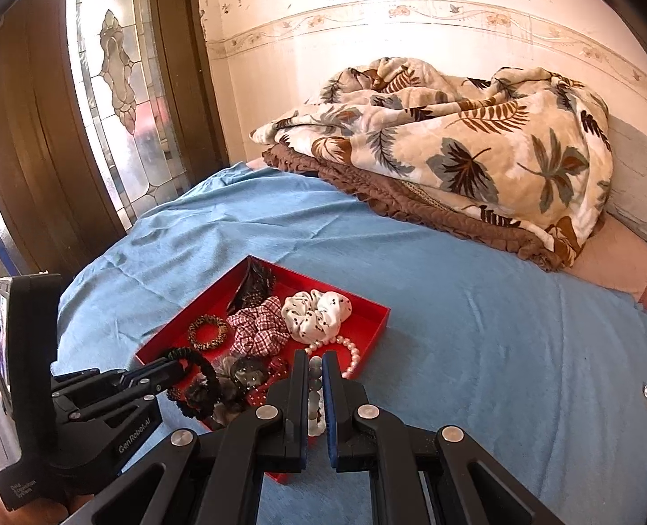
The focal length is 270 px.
(1) Tell me the distance between the camera and point column 317, row 217. In centimeters, please. Tell me briefly.
Solution: Close to 56.5 cm.
(2) So how far away from us is point column 421, row 228 in this picture? In centimeters, please. Answer in a sentence.
Solution: That's 53.0 cm.
(3) For this photo, is point column 227, row 152 or point column 216, row 371 closer to the camera? Tell me briefly.
Solution: Point column 216, row 371.
(4) Estimate the camera's range to point column 303, row 362. In centimeters, please. Answer in a sentence.
Solution: I'd estimate 10.5 cm.
(5) what depth is point column 370, row 127 at
In centimeters, please. Answer in a sentence.
Solution: Point column 370, row 127 sits about 55.5 cm away.
(6) What depth would a depth sensor at the camera report for point column 243, row 115? In centimeters, please. Answer in a sentence.
Solution: I'd say 111.7 cm.
(7) Length of the straight line joining point column 421, row 228 and point column 227, row 152? In centimeters, please. Tell me briefly.
Solution: Close to 102.5 cm.
